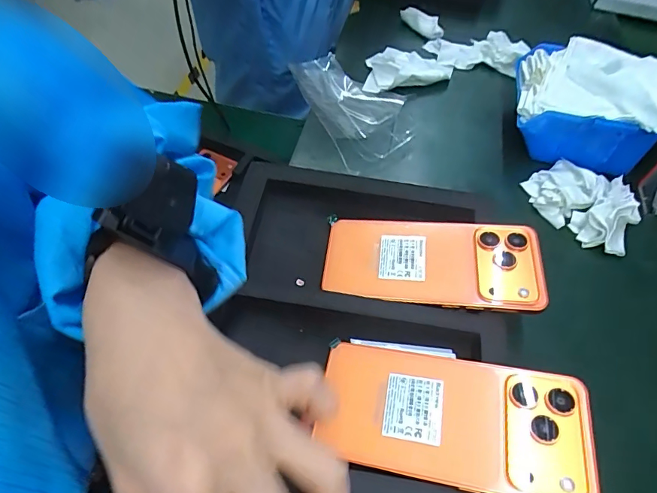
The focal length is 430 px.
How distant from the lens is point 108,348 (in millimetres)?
184

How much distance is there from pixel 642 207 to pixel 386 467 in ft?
1.120

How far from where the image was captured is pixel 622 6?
0.540 metres

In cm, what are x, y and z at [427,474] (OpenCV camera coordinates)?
(5.8, 13.4, 25.1)

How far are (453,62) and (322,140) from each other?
211mm

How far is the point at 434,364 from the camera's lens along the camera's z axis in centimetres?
28.9

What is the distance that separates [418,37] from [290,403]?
19.81 inches

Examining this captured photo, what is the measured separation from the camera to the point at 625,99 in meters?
0.379

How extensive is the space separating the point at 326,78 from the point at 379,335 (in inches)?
12.47

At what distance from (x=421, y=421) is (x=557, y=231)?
9.30 inches

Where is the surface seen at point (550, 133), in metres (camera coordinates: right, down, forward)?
(0.216, -0.110, 0.416)

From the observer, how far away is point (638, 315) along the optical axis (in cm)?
35.8

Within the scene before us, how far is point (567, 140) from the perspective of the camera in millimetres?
419

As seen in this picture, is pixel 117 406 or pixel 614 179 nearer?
pixel 117 406

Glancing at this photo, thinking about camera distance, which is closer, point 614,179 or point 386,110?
point 614,179

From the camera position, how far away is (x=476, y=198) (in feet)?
1.254

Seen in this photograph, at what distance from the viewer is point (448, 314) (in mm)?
314

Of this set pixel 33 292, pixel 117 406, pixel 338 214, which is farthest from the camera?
pixel 338 214

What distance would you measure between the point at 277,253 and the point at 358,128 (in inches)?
7.49

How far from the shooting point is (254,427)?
0.180 m

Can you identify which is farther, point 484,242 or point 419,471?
point 484,242

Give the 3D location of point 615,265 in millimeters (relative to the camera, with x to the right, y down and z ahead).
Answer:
(254, 17, 380)

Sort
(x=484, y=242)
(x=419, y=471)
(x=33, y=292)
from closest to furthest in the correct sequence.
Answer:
(x=419, y=471)
(x=33, y=292)
(x=484, y=242)
